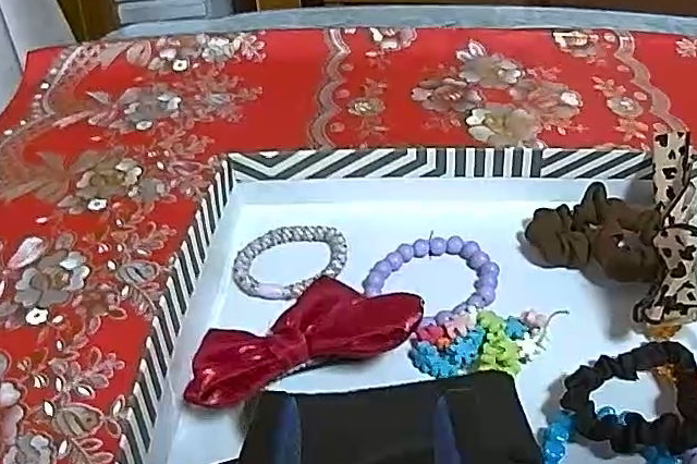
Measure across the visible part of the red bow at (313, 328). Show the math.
True span ~ 10.4 cm
Edge pixels: (192, 371), (411, 294)
Span in pixels = sqrt((411 - 192)**2 + (371 - 294)**2) = 232 px
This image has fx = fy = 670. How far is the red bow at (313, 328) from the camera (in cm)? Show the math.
Depth = focal length * true span / span in pixels = 670 * 10.4 / 232 = 30.0 cm
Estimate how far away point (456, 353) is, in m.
0.293
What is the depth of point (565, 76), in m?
0.530
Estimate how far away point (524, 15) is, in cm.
64.9
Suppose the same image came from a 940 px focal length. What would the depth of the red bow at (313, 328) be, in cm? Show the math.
Depth = focal length * true span / span in pixels = 940 * 10.4 / 232 = 42.1 cm
